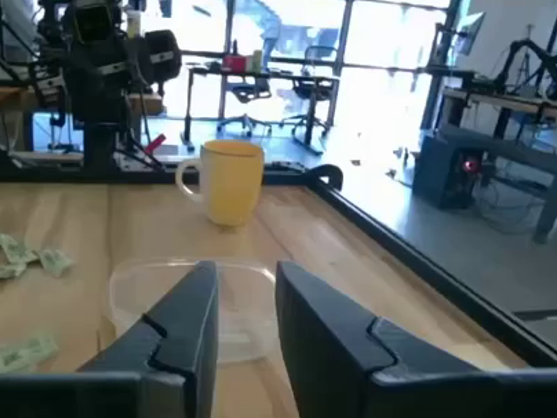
[request] Range to the point at 87,73? (in centimeters) A rough figure will do. Say it as you would aloud.
[reply] Fifty centimetres
[request] Which lies at the greater depth: the point at 381,202 or the point at 368,356?
[reply] The point at 381,202
[request] distance camera the point at 341,102
(in centimeters) A rough figure will do. Say it as you would aloud.
[reply] Four hundred seventy-three centimetres
[request] What's the camera's distance to the point at 335,409? (in centimeters) A rough figure will do. Say it as you would aloud.
[reply] Eight centimetres
